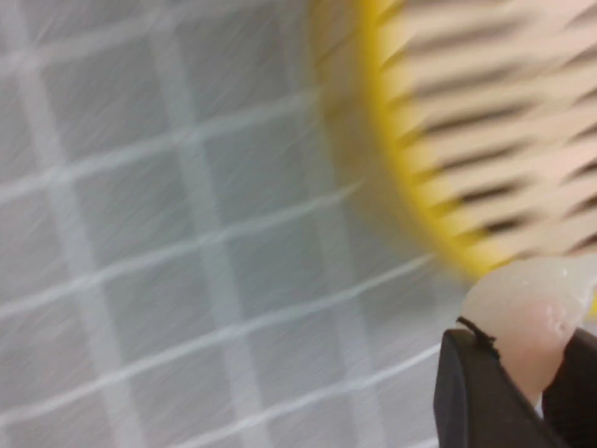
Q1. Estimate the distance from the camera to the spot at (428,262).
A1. The image puts the spot at (428,262) at a depth of 261 millimeters.

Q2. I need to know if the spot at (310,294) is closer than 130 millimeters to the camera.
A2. nope

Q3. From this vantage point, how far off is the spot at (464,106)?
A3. From the viewpoint of this photo, the spot at (464,106) is 227 millimeters away.

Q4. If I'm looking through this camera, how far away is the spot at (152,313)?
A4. The z-distance from the camera to the spot at (152,313) is 231 millimeters.

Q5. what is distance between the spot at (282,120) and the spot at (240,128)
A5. A straight line from the spot at (282,120) to the spot at (240,128) would be 18 millimeters long.

